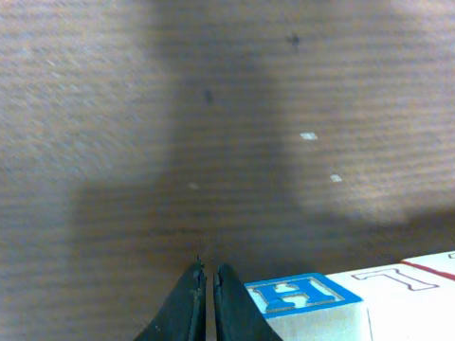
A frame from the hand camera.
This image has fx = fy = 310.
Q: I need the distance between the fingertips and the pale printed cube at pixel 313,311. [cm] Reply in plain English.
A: Straight-line range from the fingertips to the pale printed cube at pixel 313,311: 3.2 cm.
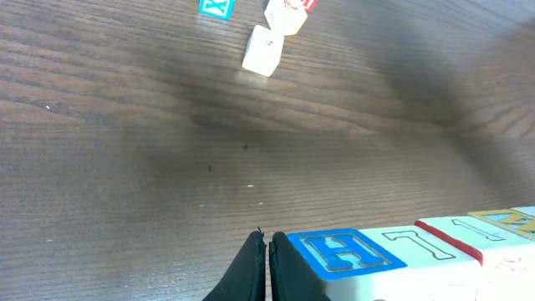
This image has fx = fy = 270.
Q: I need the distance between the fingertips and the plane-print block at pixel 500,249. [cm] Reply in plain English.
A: Straight-line range from the fingertips to the plane-print block at pixel 500,249: 8.7 cm.
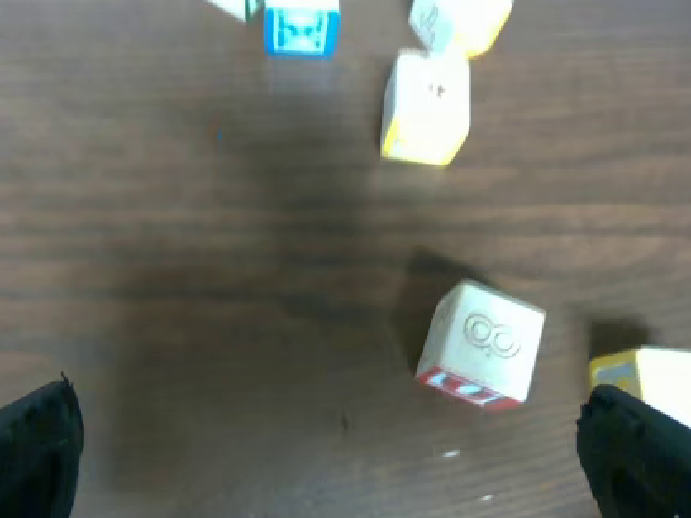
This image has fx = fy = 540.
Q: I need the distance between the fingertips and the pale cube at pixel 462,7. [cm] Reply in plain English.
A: Straight-line range from the fingertips to the pale cube at pixel 462,7: 19.1 cm.
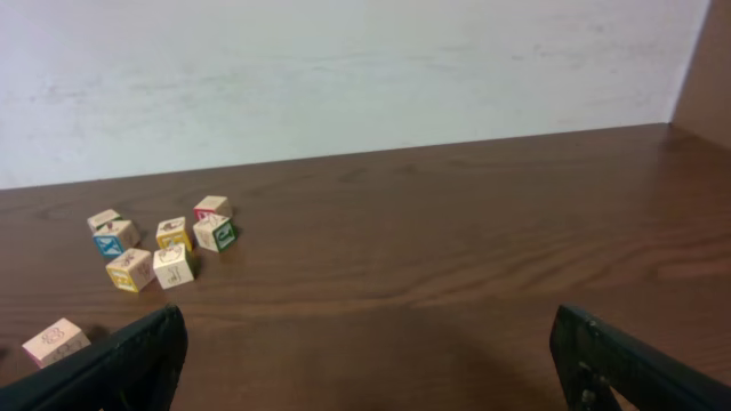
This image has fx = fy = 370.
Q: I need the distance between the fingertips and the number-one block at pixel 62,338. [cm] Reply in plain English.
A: Straight-line range from the fingertips to the number-one block at pixel 62,338: 30.9 cm.
